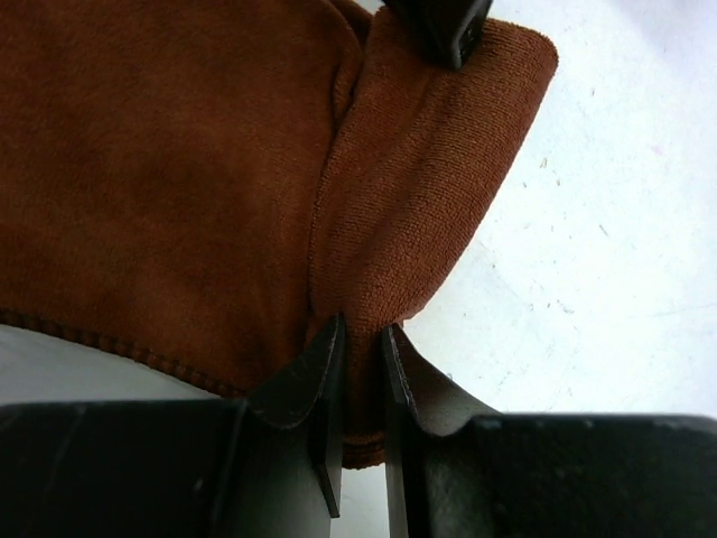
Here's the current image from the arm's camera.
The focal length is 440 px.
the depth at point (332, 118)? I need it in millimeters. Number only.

174

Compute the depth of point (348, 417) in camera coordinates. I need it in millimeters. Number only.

138

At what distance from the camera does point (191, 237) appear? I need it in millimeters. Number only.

148

